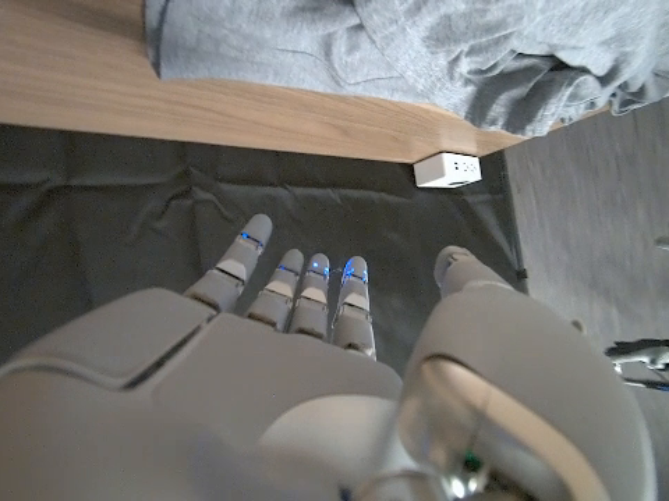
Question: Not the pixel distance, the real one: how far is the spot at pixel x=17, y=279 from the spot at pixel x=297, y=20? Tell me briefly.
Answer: Roughly 29.3 centimetres.

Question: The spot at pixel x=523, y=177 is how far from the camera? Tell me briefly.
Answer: Around 171.4 centimetres.

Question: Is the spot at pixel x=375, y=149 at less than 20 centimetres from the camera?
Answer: no

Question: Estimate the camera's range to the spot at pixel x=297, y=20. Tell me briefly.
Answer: About 20.4 centimetres from the camera.

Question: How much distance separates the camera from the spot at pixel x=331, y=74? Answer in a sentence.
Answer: Its depth is about 26.5 centimetres.

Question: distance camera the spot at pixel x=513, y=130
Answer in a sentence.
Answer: The depth is 29.9 centimetres.

